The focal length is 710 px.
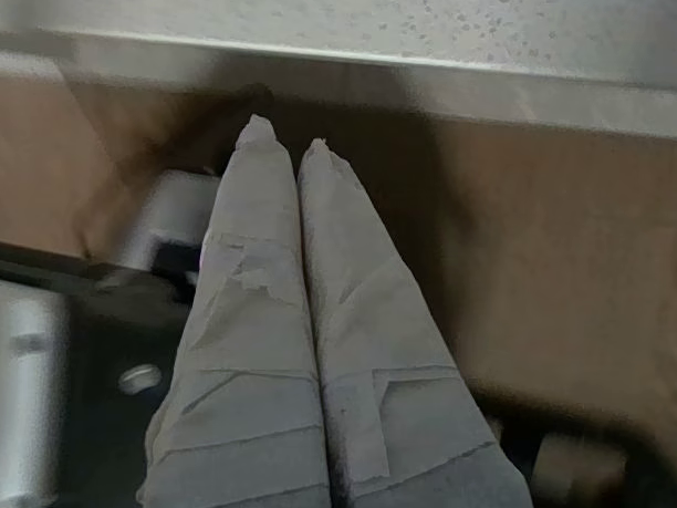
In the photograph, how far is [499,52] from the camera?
0.988 feet

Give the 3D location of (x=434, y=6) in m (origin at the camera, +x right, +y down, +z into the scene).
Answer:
(0.039, -0.104, 0.302)

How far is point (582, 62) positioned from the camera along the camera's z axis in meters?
0.294

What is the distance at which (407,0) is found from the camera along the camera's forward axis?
0.997 ft

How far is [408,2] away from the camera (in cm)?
30.4

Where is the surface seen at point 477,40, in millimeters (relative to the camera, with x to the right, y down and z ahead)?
(56, -89, 301)

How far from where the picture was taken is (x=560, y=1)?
29.1cm

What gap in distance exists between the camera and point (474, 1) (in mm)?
299

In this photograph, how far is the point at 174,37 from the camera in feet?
1.083

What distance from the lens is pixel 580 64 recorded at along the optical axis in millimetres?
295

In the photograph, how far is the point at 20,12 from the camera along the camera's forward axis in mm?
344
